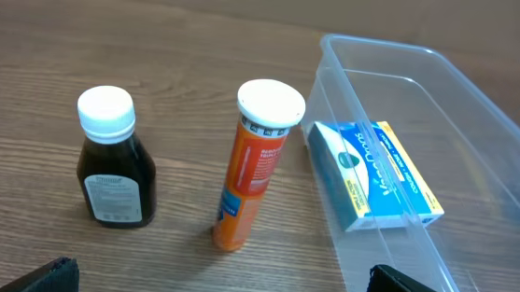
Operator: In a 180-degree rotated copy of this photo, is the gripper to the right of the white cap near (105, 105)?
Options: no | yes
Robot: no
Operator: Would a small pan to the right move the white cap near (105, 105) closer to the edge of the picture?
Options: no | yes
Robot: yes
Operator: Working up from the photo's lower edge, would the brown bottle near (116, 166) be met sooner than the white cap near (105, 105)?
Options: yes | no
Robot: yes
